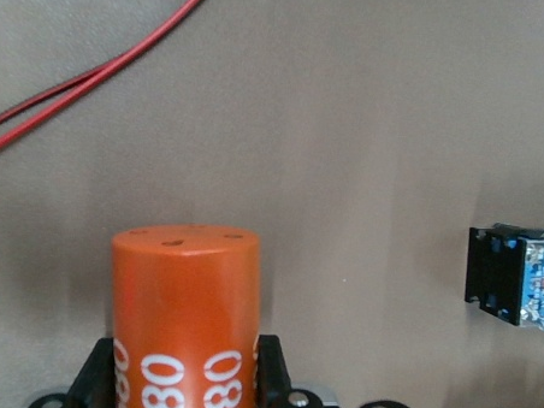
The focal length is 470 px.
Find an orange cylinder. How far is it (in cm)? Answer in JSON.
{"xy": [185, 279], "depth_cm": 12.4}
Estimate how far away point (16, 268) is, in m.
0.156
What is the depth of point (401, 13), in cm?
17.9
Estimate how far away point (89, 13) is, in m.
0.155
